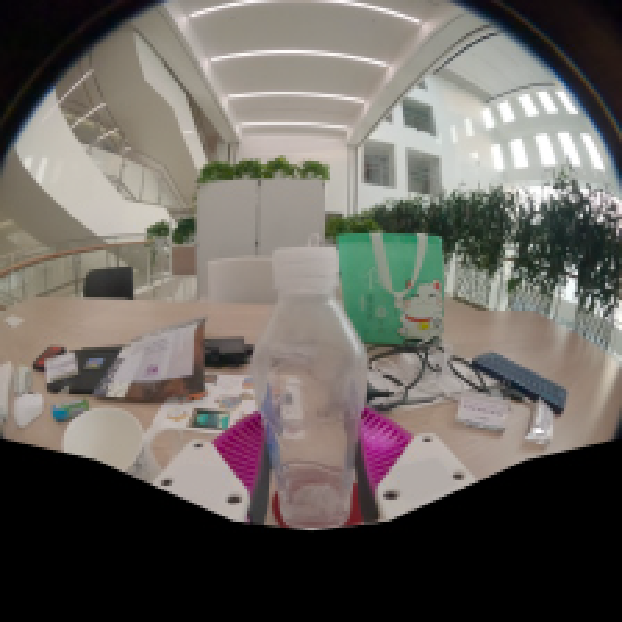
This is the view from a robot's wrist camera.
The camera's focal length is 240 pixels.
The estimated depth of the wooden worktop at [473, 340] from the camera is 0.61 m.
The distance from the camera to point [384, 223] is 4.25 m.
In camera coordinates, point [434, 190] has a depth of 5.49 m.
